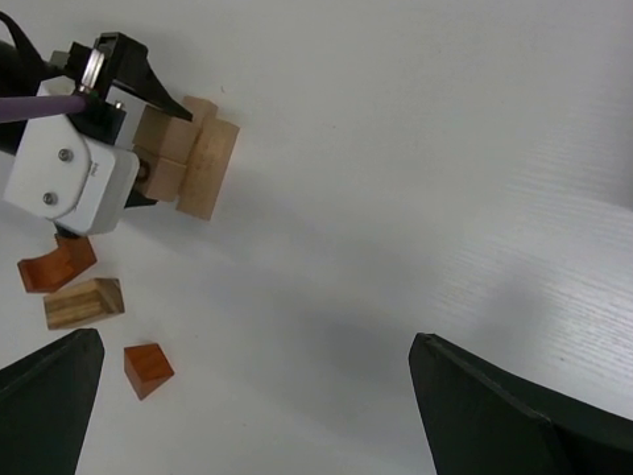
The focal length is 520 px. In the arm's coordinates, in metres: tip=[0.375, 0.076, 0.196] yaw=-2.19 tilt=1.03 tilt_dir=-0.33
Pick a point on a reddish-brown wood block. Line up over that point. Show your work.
Reddish-brown wood block: at (148, 367)
Spot straight below the gripper: (394, 333)
Offset right in the picture: about -0.178 m
Offset up in the picture: about -0.024 m
Picture right, in the arm's axes = (cos(yaw), sin(yaw)) = (cos(-2.19), sin(-2.19)) = (-0.580, -0.814)
Picture up, in the arm's axes = (-sin(yaw), cos(yaw)) = (0.814, -0.580)
Move = offset right * picture right + offset up * picture up = -0.178 * (-0.580, -0.814) + (-0.024) * (0.814, -0.580) = (0.084, 0.159) m
New position = tip + move = (0.375, 0.076) + (0.084, 0.159) = (0.459, 0.235) m
Length of the move = sqrt(0.084^2 + 0.159^2) = 0.180 m
Lined up already (within 0.02 m)? 0.180 >= 0.02, so no
